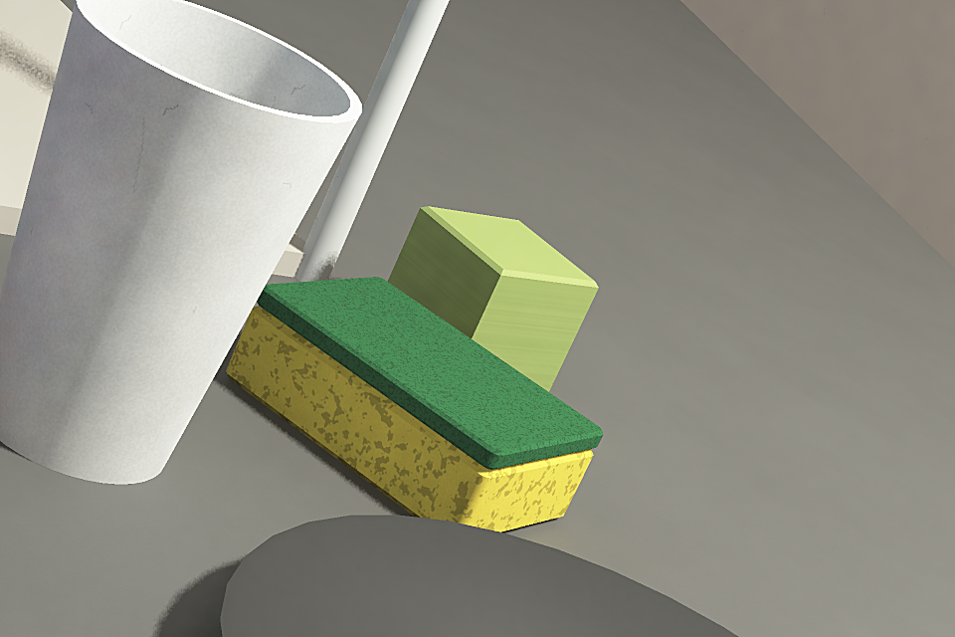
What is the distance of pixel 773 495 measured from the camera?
28.63 inches

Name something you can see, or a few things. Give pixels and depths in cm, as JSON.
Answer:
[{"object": "sponge", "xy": [412, 403], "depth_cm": 59.1}, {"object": "cup", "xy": [153, 226], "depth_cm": 50.5}]

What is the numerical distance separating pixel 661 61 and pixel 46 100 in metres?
0.636

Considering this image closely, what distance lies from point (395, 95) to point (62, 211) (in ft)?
0.682

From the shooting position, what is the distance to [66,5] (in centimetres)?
90.3

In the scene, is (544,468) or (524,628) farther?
(544,468)

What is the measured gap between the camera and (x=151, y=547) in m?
0.519

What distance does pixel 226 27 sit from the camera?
555mm

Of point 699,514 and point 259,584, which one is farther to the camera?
point 699,514

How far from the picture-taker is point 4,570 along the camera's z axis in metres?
0.482

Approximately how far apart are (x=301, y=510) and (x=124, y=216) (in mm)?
104

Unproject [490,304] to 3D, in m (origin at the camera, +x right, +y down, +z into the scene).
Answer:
(0.004, -0.004, 0.677)

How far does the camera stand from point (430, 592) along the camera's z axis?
1.752 ft

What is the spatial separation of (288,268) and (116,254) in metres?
0.214

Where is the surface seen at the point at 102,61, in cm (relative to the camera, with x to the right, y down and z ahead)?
(-8.4, -5.8, 49.7)

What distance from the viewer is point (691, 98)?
126.8 centimetres

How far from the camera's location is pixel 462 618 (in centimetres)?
53.5

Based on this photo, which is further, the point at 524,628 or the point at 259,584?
the point at 524,628
